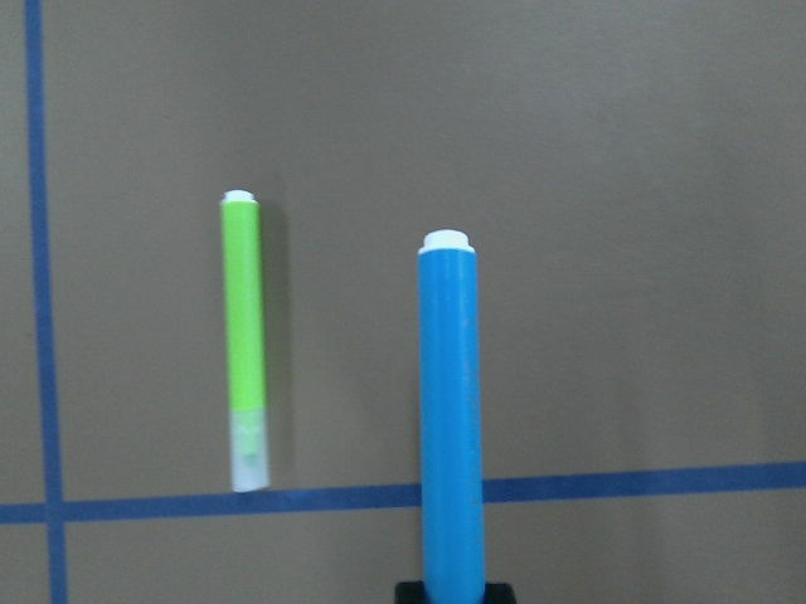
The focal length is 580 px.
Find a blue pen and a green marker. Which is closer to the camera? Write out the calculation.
Blue pen: at (448, 315), depth ~ 13.8 cm
Green marker: at (239, 206), depth ~ 24.9 cm
Compare the depths: 13.8 < 24.9
Closer to the camera: blue pen
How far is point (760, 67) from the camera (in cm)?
22.8
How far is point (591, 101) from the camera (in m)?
0.24
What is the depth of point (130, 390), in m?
0.28
